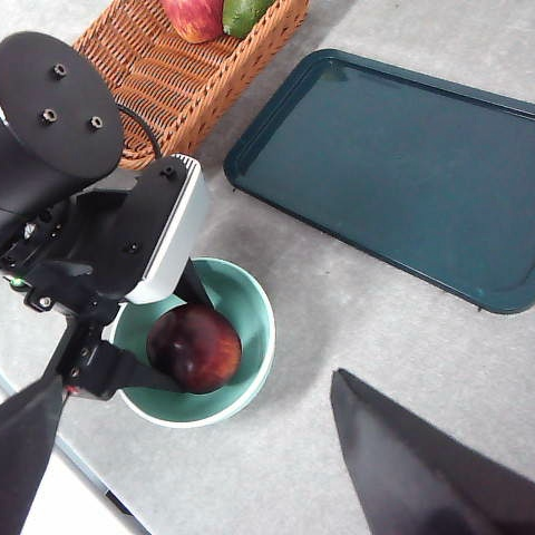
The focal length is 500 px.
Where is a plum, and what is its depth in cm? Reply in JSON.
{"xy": [193, 342], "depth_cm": 29.7}
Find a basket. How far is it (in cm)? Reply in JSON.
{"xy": [181, 84], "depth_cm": 51.5}
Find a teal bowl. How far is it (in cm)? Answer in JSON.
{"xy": [237, 295], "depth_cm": 33.7}
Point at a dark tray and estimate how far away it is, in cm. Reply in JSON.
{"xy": [418, 167], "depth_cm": 39.2}
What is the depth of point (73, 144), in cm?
18.3
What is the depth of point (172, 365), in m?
0.30
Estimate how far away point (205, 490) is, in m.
0.35
